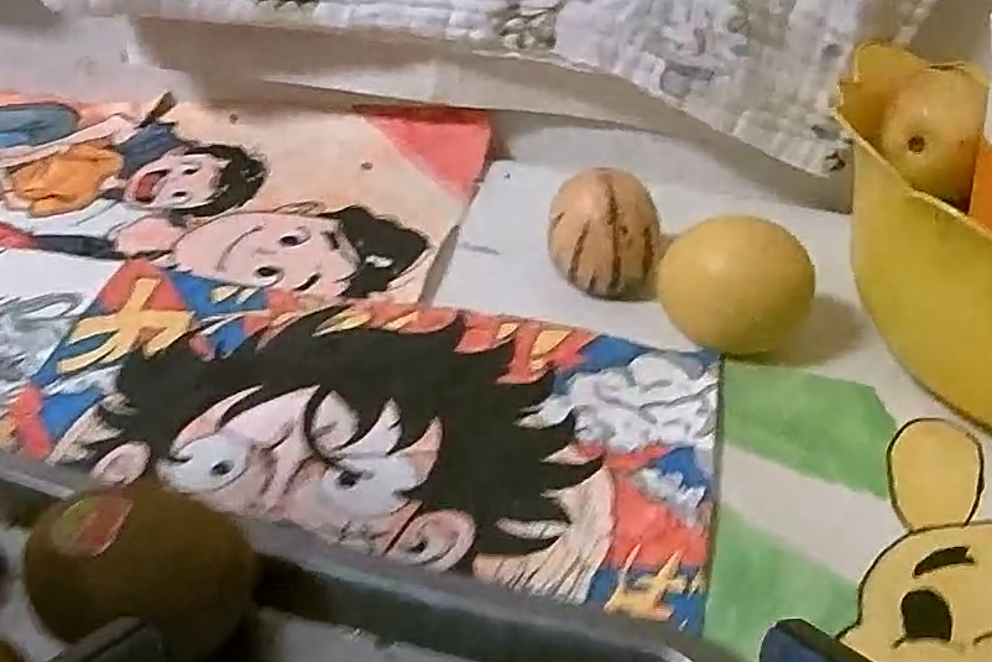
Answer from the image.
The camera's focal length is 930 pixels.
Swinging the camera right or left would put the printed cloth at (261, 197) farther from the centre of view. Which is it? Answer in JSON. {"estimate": "right"}
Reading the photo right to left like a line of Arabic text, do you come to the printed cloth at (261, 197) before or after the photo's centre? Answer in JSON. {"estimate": "after"}
